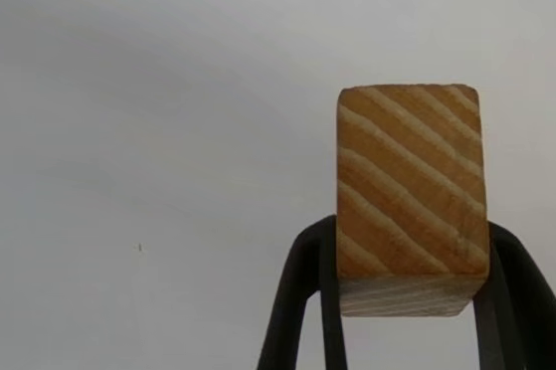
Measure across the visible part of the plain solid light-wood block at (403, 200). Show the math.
True span: about 2.5 cm
Opposite edges: (337, 200), (485, 200)
Span in the image = 485 - 337 = 148 px
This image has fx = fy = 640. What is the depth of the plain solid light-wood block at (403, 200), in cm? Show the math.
Depth = focal length * true span / span in the image = 640 * 2.5 / 148 = 10.8 cm
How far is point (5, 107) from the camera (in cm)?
26.3
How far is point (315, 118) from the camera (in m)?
0.281
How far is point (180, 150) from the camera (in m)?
0.279
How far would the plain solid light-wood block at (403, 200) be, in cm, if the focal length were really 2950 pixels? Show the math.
Depth = focal length * true span / span in the image = 2950 * 2.5 / 148 = 49.8 cm
